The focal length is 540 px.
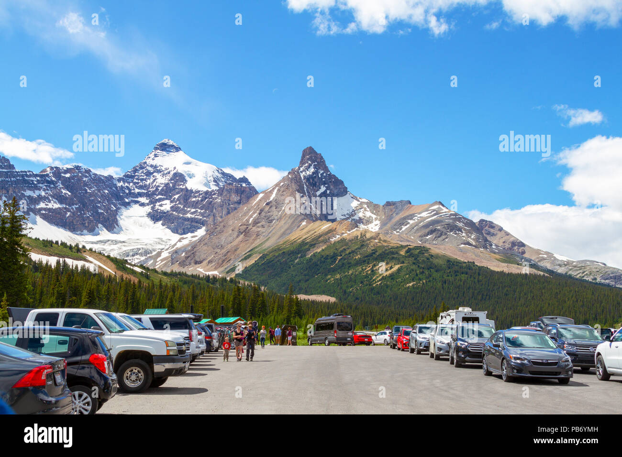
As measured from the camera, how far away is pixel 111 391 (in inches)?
404

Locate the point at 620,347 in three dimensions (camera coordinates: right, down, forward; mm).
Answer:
(10092, 3895, 17594)

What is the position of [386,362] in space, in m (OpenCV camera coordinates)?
(4.06, 7.19, 28.91)

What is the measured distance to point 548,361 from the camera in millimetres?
17297

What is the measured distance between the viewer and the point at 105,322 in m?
15.2

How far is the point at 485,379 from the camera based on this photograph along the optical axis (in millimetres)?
19172

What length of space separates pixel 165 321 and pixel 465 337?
1375cm

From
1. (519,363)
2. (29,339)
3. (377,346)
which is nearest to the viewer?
(29,339)

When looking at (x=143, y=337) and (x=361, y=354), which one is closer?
(x=143, y=337)

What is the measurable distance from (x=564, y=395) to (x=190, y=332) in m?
13.1

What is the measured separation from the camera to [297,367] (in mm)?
25047

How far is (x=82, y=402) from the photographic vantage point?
9984 millimetres

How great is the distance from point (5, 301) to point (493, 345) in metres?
52.6

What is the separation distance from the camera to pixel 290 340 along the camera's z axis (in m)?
60.7

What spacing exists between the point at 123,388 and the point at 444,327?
2116 cm

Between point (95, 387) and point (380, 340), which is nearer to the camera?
point (95, 387)

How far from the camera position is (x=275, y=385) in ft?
55.4

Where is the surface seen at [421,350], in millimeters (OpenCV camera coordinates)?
(7644, 8437, 37219)

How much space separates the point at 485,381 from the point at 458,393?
12.8 feet

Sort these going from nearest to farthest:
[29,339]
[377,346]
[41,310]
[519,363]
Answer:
[29,339], [41,310], [519,363], [377,346]

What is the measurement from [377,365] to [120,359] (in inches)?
583

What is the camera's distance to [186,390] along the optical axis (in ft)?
51.1
